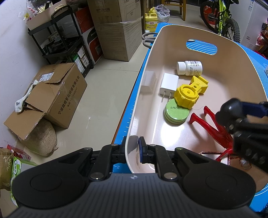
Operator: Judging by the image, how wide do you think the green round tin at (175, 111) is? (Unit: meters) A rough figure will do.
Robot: 0.05 m
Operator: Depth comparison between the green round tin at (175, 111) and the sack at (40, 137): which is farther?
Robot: the sack
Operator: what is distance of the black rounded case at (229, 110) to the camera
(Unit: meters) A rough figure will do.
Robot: 0.12 m
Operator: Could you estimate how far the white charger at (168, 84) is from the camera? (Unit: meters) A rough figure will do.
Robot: 0.25 m
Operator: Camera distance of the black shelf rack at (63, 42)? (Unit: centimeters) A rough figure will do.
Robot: 65 cm
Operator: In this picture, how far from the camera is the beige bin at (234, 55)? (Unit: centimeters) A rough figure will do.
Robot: 20 cm
